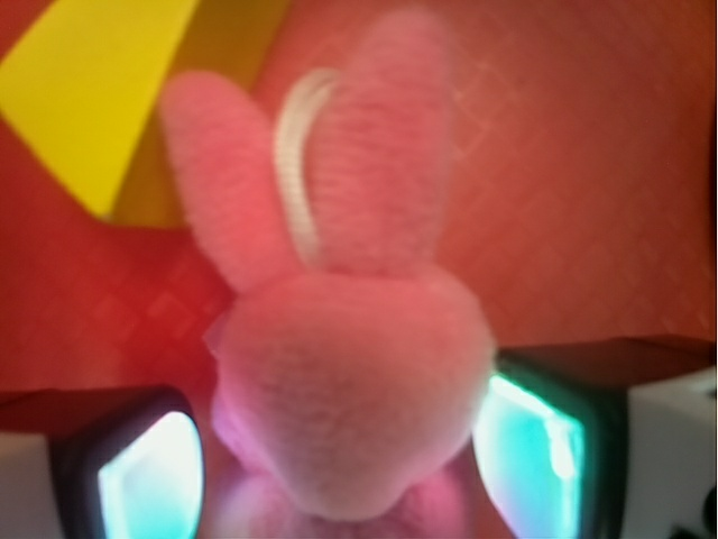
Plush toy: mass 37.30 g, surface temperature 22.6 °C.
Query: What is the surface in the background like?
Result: It is a red surface with a faint diamond-like pattern.
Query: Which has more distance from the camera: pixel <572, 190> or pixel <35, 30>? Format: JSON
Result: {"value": "pixel <572, 190>"}
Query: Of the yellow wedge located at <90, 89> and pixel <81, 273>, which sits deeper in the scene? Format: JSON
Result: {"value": "pixel <81, 273>"}
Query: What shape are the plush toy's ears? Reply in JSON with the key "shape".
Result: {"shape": "long and rounded at the tips"}
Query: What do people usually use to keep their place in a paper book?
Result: A bookmark
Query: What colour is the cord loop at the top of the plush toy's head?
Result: The cord loop is white or cream.
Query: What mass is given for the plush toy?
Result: The plush toy's mass is given as 37.30 g.
